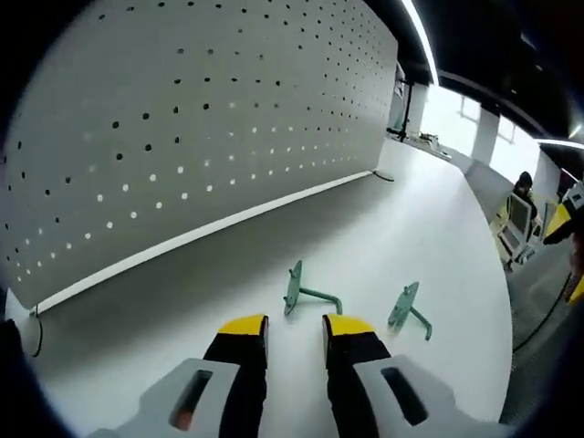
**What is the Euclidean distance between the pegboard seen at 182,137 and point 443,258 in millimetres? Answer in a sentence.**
My estimate is 314 millimetres.

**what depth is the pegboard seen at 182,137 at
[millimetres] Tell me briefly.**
127 millimetres from the camera.

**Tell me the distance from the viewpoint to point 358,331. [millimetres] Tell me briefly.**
80 millimetres or so.

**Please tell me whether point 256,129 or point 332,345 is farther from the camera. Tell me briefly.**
Point 256,129, I'd say.

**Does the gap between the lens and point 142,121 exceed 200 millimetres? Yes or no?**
no

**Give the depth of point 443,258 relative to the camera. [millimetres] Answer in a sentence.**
The camera is 192 millimetres from point 443,258.

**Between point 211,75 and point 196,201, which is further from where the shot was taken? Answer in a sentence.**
It would be point 196,201.

